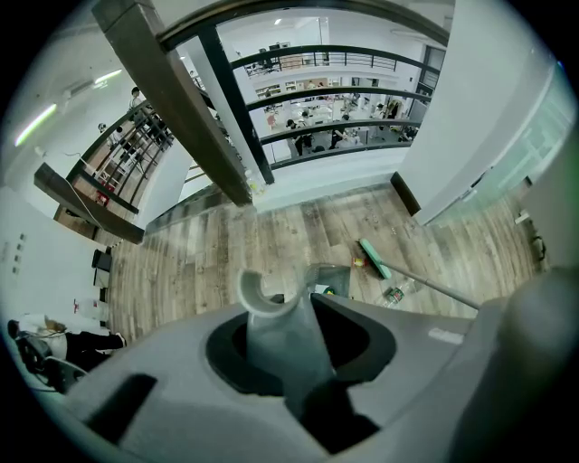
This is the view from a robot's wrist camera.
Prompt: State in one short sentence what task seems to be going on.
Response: Someone or something seems to be sweeping litter off the floor with a broom.

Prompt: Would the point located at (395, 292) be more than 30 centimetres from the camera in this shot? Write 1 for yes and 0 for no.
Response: 1

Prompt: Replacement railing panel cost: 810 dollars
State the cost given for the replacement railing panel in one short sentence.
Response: The replacement railing panel costs 810 dollars.

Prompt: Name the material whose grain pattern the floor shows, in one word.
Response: Wood

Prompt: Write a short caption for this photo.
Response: Sweeping litter on an upper floor

